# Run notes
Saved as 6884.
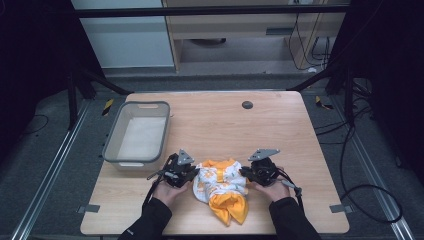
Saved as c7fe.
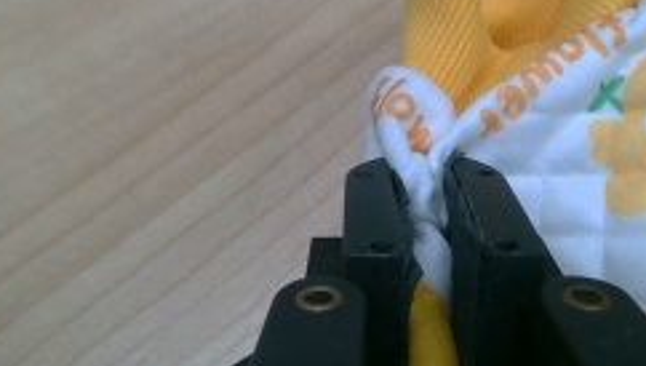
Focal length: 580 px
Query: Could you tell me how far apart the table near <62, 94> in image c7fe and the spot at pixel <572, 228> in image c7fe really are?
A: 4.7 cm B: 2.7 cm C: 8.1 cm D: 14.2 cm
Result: D
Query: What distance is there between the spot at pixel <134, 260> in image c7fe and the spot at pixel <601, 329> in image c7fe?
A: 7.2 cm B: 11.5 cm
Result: B
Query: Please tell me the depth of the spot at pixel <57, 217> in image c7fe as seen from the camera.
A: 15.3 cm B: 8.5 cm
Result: A
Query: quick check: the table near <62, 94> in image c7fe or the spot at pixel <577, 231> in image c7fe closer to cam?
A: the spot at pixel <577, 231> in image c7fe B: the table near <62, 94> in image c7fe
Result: A
